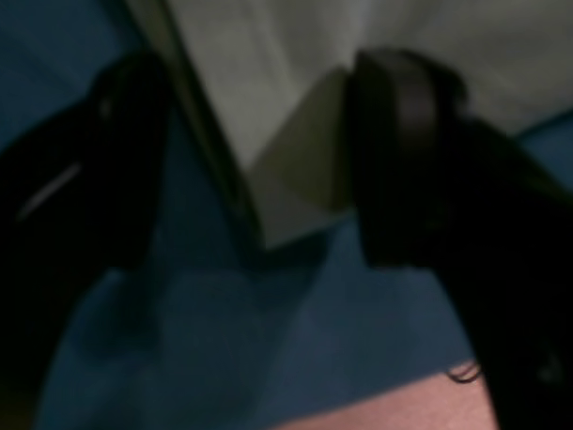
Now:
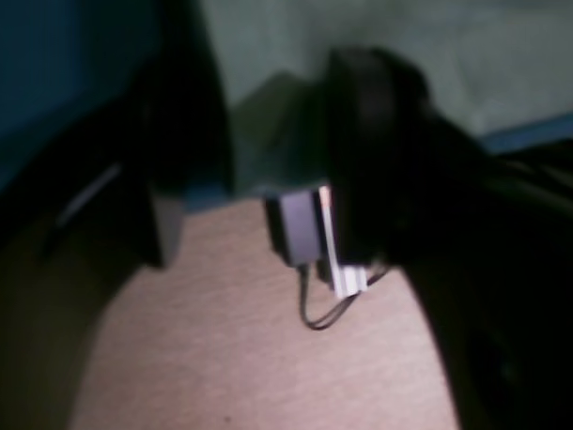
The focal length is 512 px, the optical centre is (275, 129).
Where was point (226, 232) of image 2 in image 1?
hidden
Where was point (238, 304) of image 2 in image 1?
hidden
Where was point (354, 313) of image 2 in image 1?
hidden
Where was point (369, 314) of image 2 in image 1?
hidden
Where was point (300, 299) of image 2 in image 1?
hidden
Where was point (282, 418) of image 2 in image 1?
out of view
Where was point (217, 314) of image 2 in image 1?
hidden
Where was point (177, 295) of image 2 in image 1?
hidden
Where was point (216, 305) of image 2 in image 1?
hidden
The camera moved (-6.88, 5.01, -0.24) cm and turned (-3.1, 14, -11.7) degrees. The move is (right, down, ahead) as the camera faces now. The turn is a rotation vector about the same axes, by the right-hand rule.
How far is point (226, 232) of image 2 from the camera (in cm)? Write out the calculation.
Match in image 1: hidden, so can't triangulate
Estimated depth ≈ 89.1 cm
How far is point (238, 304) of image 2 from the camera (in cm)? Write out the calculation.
Match in image 1: hidden, so can't triangulate
Estimated depth ≈ 92.1 cm
